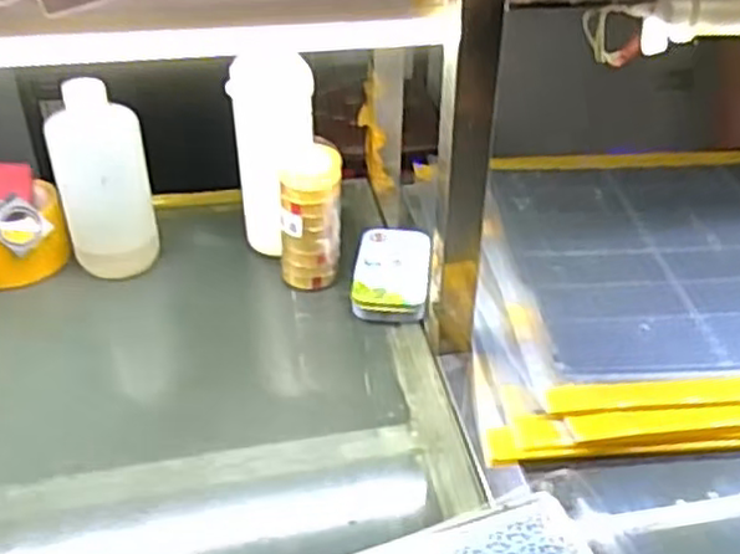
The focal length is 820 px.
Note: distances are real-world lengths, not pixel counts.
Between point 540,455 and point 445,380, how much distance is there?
0.318ft

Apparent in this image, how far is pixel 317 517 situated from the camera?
0.533 m

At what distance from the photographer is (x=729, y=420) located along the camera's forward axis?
1.958 feet

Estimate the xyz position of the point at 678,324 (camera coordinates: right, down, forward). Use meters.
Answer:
(0.256, 0.040, 0.677)

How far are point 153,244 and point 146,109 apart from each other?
120mm

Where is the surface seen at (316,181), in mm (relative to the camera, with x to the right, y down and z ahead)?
(-44, -78, 674)

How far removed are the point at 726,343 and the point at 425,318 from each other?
24.5 centimetres

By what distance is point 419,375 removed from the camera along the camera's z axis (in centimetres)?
63.3

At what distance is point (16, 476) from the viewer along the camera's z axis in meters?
0.562

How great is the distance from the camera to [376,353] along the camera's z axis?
0.658 m

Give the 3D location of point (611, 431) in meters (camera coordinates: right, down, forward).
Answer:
(0.172, 0.111, 0.584)

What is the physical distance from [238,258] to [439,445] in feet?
0.950

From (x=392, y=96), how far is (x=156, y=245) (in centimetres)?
27.0

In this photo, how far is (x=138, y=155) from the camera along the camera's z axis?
27.35 inches

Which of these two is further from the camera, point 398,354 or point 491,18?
point 398,354

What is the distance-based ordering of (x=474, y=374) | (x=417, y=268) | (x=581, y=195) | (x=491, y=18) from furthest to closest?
(x=581, y=195), (x=417, y=268), (x=474, y=374), (x=491, y=18)

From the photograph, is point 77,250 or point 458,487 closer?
point 458,487

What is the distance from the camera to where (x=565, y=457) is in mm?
566

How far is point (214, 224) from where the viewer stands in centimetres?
77.7

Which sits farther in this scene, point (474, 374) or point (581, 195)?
point (581, 195)

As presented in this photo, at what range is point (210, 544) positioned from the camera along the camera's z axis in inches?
20.40

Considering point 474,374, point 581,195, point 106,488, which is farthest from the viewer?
point 581,195

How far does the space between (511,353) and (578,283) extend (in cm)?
11.4
